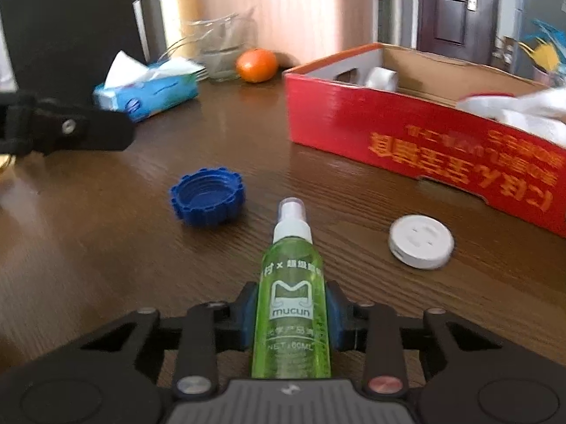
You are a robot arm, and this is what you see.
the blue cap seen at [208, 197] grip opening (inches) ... 2
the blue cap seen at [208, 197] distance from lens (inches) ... 9
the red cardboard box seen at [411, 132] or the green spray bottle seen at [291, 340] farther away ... red cardboard box
